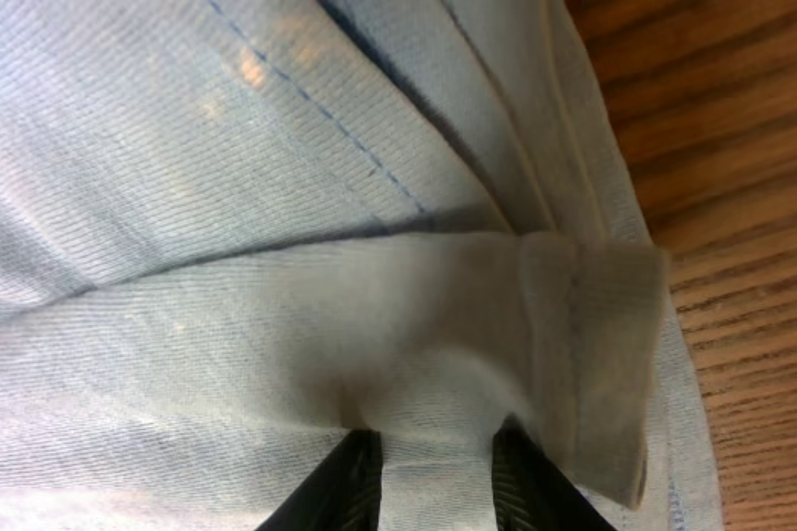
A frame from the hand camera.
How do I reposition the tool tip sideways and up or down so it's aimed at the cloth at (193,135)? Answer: 3.3 centimeters to the left, 6.0 centimeters up
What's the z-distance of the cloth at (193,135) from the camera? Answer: 6.8 centimeters
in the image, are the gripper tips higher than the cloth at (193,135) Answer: no
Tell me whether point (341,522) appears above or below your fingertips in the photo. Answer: below
